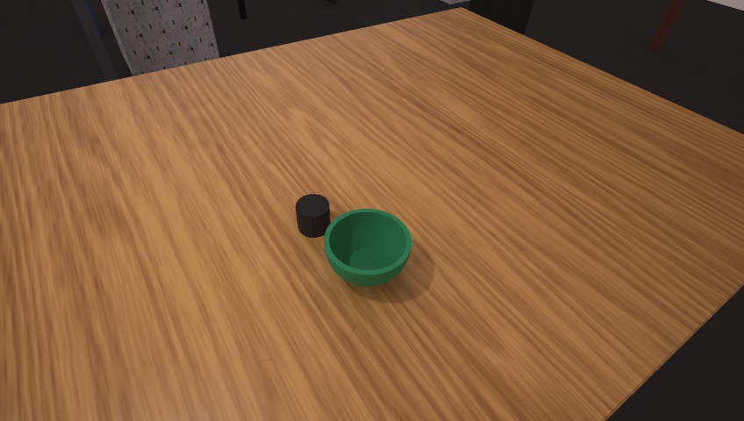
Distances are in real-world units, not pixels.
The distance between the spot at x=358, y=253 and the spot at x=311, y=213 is 63mm.
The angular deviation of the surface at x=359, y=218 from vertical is 6°.
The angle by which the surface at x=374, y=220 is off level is 82°.
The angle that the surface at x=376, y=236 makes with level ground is 59°.
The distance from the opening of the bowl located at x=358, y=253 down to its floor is 38mm.
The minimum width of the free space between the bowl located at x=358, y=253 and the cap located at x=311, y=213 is 24mm.
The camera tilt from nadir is 46°.
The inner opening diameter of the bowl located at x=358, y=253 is 71mm.
